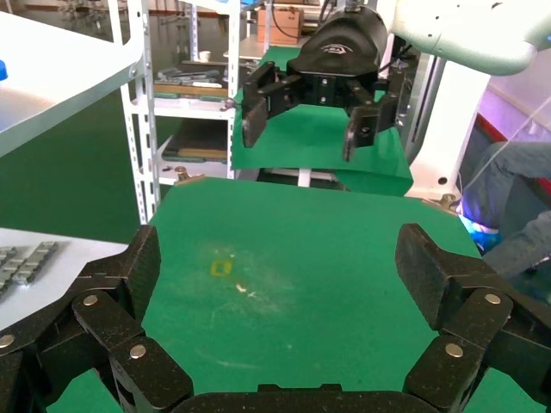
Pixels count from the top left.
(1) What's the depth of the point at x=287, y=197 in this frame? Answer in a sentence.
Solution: Measured from the camera, the point at x=287, y=197 is 0.801 metres away.
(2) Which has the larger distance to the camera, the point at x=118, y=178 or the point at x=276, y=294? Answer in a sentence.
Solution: Between the point at x=118, y=178 and the point at x=276, y=294, the more distant from the lens is the point at x=118, y=178.
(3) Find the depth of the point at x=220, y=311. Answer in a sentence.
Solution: From the lens, the point at x=220, y=311 is about 0.522 metres away.
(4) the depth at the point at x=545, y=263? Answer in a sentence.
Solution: The photo places the point at x=545, y=263 at a depth of 2.120 metres.
